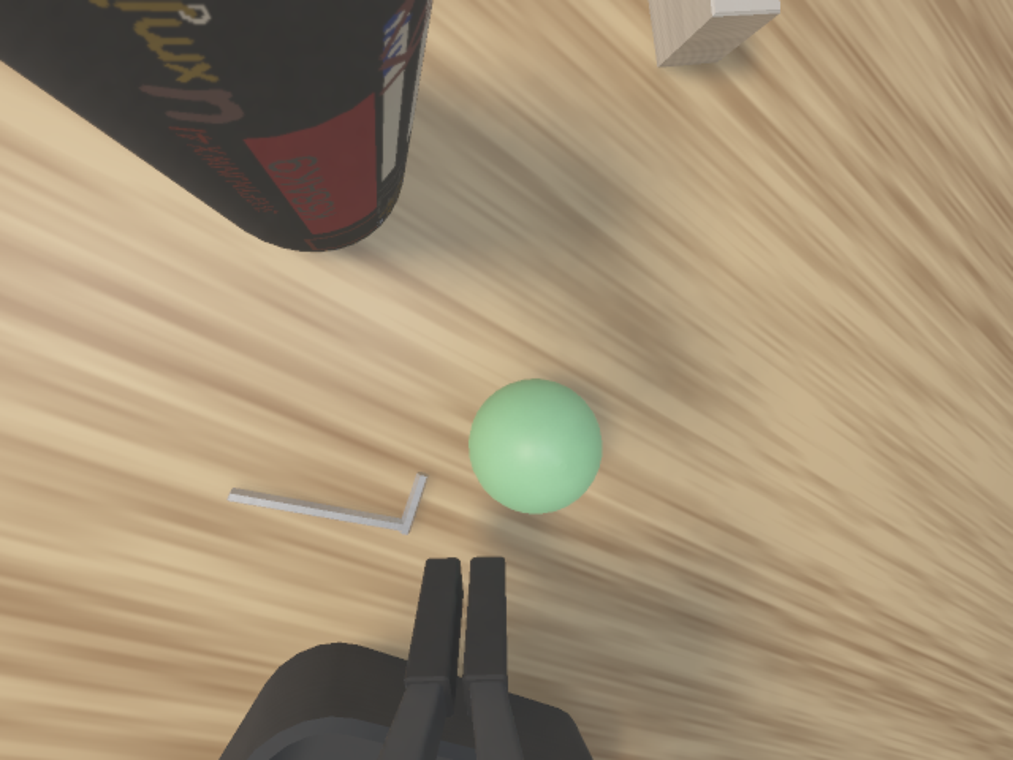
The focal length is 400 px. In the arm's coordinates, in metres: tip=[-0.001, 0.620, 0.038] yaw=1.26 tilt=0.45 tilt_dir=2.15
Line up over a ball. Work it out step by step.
Ball: pixel (535, 445)
Spot straight below the gripper: (444, 512)
Error right in the image ≈ 0.019 m
Error up in the image ≈ 0.032 m
Image right, in the arm's axes = (cos(yaw), sin(yaw)) = (cos(1.26), sin(1.26)) = (0.306, 0.952)
Image up, in the arm's axes = (-sin(yaw), cos(yaw)) = (-0.952, 0.306)
Move = error right × image right + error up × image up = 0.019 × (0.306, 0.952) + 0.032 × (-0.952, 0.306) = (-0.025, 0.028) m
Goal = tip + move = (-0.001, 0.620) + (-0.025, 0.028) = (-0.026, 0.648) m
Length of the move = √((-0.025)² + 0.028²) = 0.038 m
Lined up to begin with (within 0.02 m)? 0.038 ≥ 0.02, so no
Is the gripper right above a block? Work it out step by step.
Block: pixel (705, 27)
Spot straight below the gripper: (444, 512)
Error right in the image ≈ 0.082 m
Error up in the image ≈ 0.150 m
Image right, in the arm's axes = (cos(yaw), sin(yaw)) = (cos(1.26), sin(1.26)) = (0.306, 0.952)
Image up, in the arm's axes = (-sin(yaw), cos(yaw)) = (-0.952, 0.306)
Move = error right × image right + error up × image up = 0.082 × (0.306, 0.952) + 0.150 × (-0.952, 0.306) = (-0.118, 0.124) m
Goal = tip + move = (-0.001, 0.620) + (-0.118, 0.124) = (-0.119, 0.744) m
Length of the move = √((-0.118)² + 0.124²) = 0.171 m
Lined up (within 0.02 m)? 0.171 ≥ 0.02, so no
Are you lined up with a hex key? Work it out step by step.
Hex key: pixel (337, 512)
Spot straight below the gripper: (444, 512)
Error right in the image ≈ -0.033 m
Error up in the image ≈ 0.007 m
Image right, in the arm's axes = (cos(yaw), sin(yaw)) = (cos(1.26), sin(1.26)) = (0.306, 0.952)
Image up, in the arm's axes = (-sin(yaw), cos(yaw)) = (-0.952, 0.306)
Move = error right × image right + error up × image up = -0.033 × (0.306, 0.952) + 0.007 × (-0.952, 0.306) = (-0.017, -0.029) m
Goal = tip + move = (-0.001, 0.620) + (-0.017, -0.029) = (-0.018, 0.591) m
Length of the move = √((-0.017)² + (-0.029)²) = 0.034 m
Lined up (within 0.02 m)? 0.034 ≥ 0.02, so no
